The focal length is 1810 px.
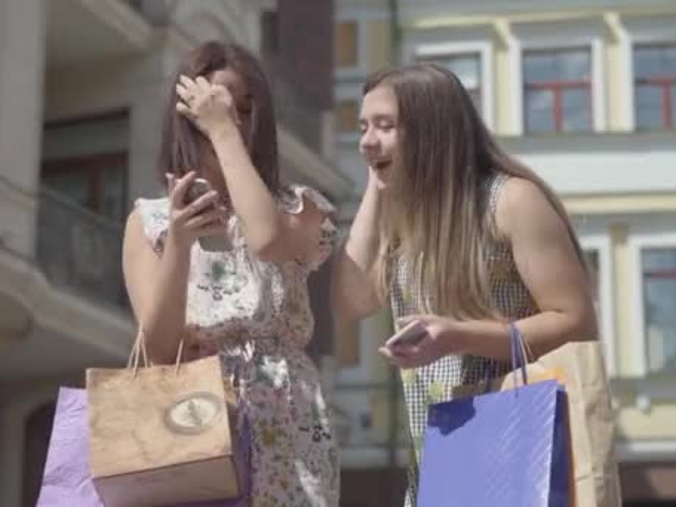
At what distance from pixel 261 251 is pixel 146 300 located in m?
0.29

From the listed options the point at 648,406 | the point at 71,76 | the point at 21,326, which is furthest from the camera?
the point at 648,406

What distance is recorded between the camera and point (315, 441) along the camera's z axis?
13.6 ft

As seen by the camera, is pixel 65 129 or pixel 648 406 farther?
pixel 648 406

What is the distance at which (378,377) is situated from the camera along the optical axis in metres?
27.2

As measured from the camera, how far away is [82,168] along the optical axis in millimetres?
19222

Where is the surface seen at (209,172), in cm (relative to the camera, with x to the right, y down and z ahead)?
(-31, -19, 432)

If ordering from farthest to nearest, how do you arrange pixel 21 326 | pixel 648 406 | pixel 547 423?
1. pixel 648 406
2. pixel 21 326
3. pixel 547 423

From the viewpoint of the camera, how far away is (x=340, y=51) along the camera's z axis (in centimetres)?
2905

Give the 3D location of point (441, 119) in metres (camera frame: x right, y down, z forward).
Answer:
(0.24, -0.31, 4.19)

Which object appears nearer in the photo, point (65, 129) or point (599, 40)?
point (65, 129)

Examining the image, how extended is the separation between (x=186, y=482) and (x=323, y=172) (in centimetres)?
2032

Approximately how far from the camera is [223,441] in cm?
381

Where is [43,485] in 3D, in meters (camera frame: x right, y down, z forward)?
(-0.66, 0.52, 4.08)

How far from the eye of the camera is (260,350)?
4201 millimetres

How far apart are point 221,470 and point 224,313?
19.1 inches

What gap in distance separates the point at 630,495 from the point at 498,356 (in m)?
23.0

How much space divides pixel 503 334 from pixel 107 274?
13544mm

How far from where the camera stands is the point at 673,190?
27744 mm

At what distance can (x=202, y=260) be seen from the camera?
14.0 feet

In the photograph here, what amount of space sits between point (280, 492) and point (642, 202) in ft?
79.4

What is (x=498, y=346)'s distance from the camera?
3945mm

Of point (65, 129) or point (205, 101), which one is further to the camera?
point (65, 129)
